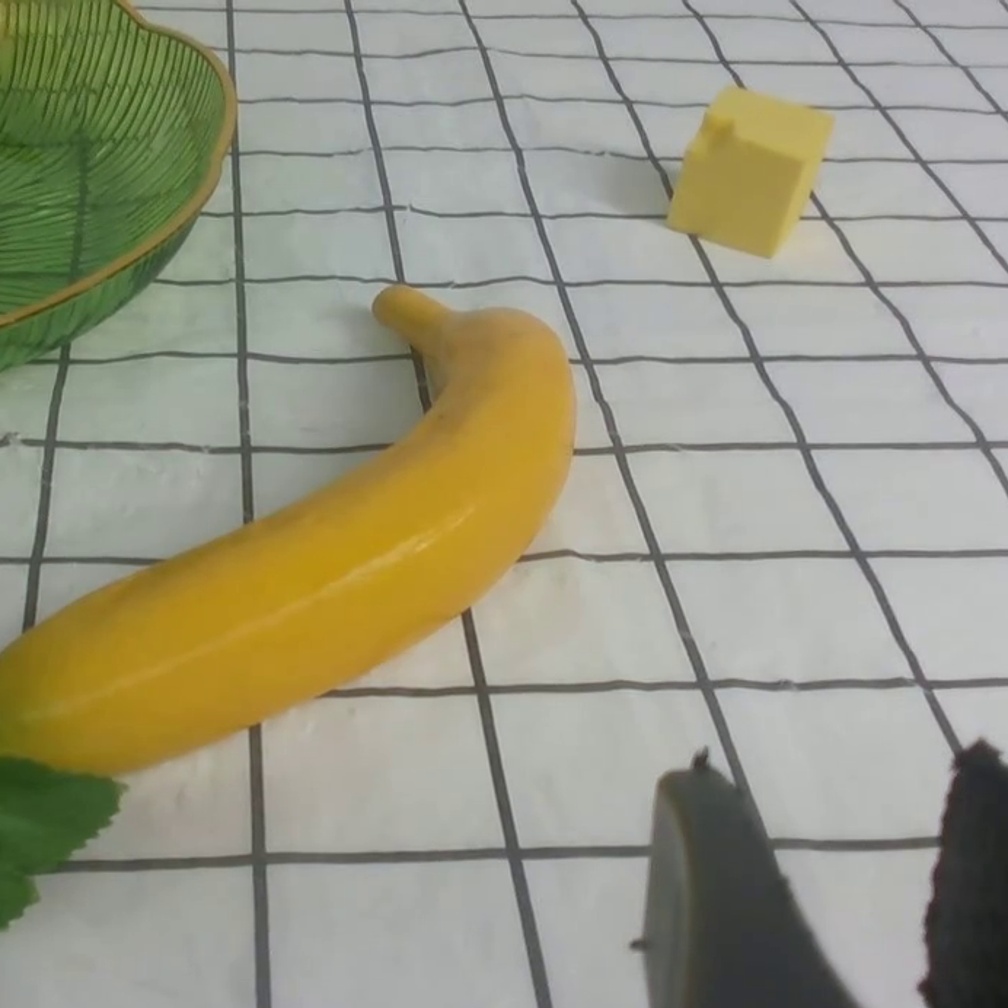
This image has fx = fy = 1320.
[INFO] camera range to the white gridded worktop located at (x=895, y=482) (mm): 338
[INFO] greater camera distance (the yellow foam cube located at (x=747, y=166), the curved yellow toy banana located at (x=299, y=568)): yellow foam cube
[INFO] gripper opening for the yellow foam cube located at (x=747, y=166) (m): 0.04
